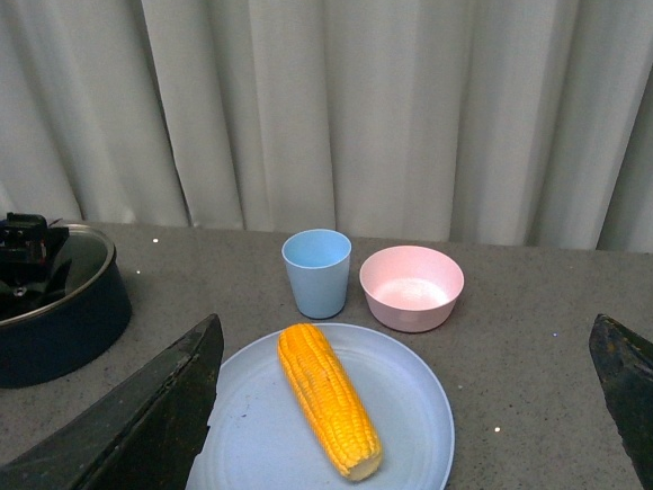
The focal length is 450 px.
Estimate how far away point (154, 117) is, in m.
0.62
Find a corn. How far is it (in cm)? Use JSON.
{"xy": [336, 416], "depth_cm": 35.6}
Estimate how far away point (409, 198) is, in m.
0.64
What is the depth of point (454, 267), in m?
0.54
